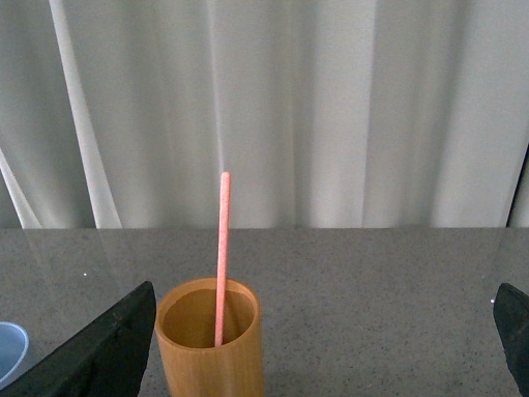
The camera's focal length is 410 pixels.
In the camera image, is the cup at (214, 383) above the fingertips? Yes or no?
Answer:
no
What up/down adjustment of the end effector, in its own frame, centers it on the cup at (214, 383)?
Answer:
down by 19.5 centimeters
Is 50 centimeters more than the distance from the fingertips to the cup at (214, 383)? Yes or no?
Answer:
yes
